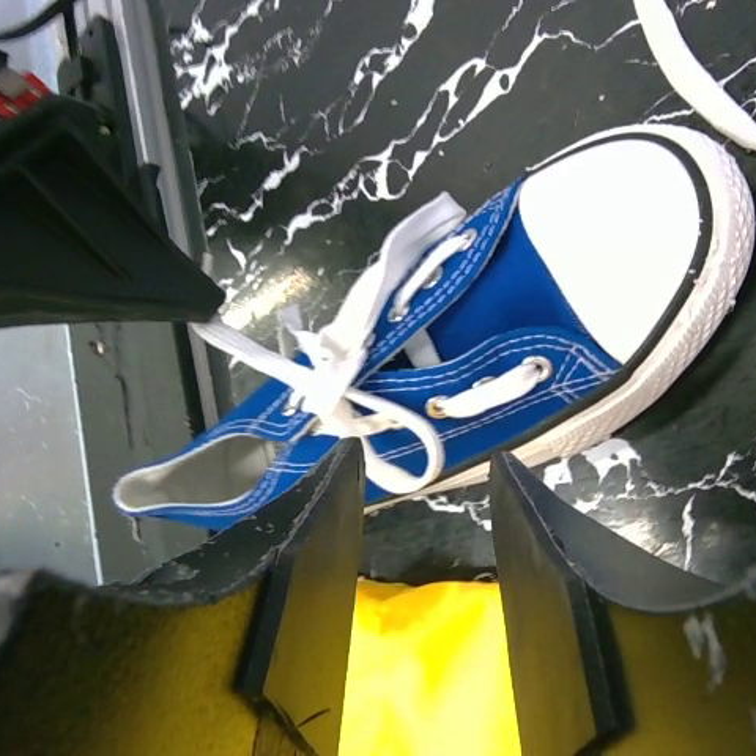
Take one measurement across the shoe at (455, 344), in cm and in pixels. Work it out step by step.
Real span ≈ 22.1 cm
Opposite edges: (181, 450), (753, 229)
Span in the image = sqrt((753 - 181)^2 + (450 - 229)^2) = 613 px
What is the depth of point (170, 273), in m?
0.230
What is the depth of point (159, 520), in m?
0.375
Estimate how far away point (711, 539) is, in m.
0.197
